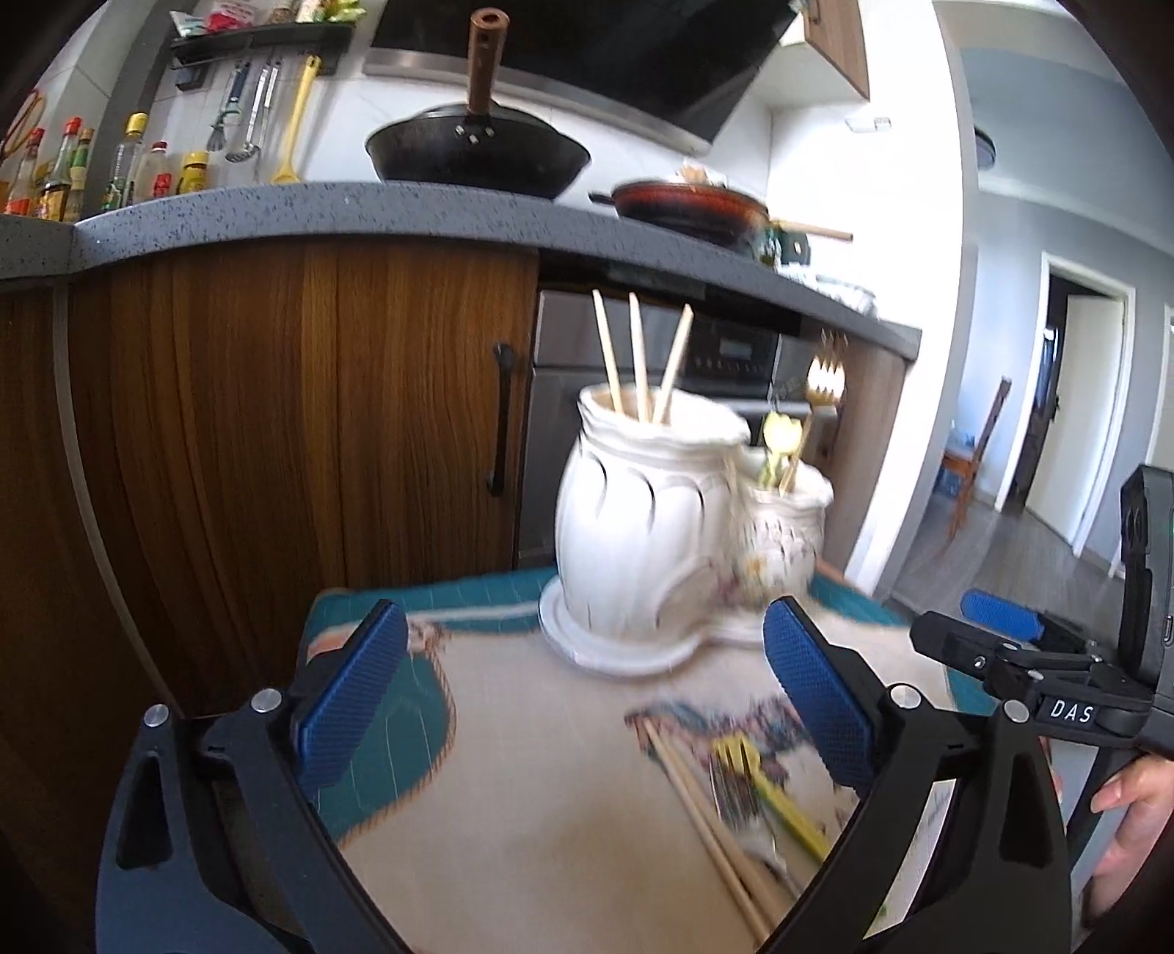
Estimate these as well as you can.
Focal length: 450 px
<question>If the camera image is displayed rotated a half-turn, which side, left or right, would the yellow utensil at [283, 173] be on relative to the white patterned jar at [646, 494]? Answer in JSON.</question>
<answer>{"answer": "right"}</answer>
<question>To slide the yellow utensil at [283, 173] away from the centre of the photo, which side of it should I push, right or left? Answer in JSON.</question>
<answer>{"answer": "right"}</answer>
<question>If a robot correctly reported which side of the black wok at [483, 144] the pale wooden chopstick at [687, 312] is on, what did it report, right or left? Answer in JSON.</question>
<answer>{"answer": "right"}</answer>
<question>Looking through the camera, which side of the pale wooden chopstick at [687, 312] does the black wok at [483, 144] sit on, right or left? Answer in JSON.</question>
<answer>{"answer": "left"}</answer>
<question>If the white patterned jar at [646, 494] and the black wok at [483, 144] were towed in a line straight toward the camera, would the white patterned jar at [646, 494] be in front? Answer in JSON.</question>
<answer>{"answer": "yes"}</answer>
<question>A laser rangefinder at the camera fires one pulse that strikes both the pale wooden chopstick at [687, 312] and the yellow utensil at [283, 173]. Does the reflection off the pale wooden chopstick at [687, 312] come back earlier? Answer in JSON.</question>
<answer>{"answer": "yes"}</answer>
